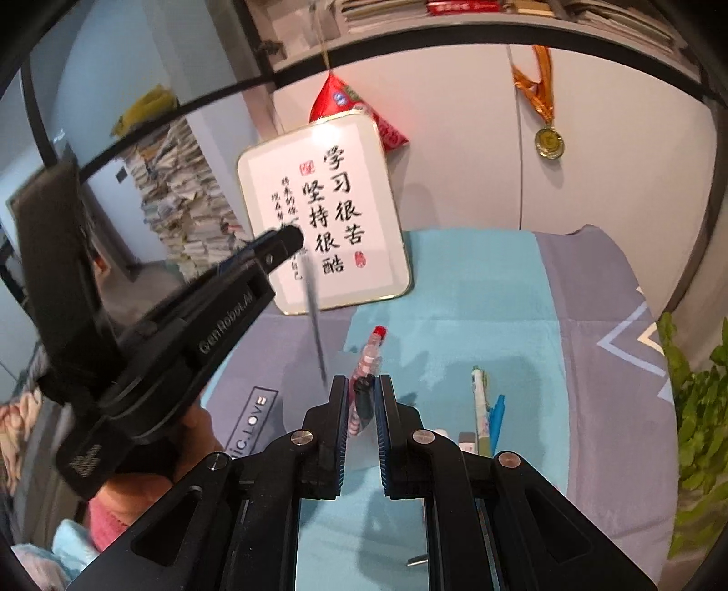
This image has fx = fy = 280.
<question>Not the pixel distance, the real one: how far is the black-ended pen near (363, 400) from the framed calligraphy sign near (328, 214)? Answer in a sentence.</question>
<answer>The Euclidean distance from the black-ended pen near (363, 400) to the framed calligraphy sign near (328, 214) measures 261 millimetres.</answer>
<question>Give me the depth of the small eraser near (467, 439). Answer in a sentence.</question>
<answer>The camera is separated from the small eraser near (467, 439) by 214 millimetres.</answer>
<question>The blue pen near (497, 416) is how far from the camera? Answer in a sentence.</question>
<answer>Looking through the camera, the blue pen near (497, 416) is about 222 millimetres away.</answer>
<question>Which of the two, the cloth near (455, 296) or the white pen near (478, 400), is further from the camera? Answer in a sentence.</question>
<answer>Checking the cloth near (455, 296) against the white pen near (478, 400), the farther from the camera turns out to be the cloth.</answer>
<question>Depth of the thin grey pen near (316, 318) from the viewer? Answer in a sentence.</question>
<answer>From the lens, the thin grey pen near (316, 318) is about 374 millimetres away.</answer>
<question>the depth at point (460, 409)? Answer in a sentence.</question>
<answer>From the lens, point (460, 409) is about 243 millimetres away.</answer>
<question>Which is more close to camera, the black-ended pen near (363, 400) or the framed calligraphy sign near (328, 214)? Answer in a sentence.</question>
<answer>Of the black-ended pen near (363, 400) and the framed calligraphy sign near (328, 214), the one in front from the camera's view is the black-ended pen.</answer>
